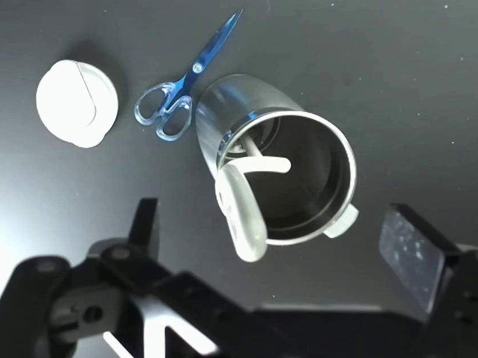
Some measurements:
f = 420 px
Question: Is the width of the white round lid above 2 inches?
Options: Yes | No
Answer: Yes

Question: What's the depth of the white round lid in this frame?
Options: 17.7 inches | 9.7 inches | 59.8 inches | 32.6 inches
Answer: 17.7 inches

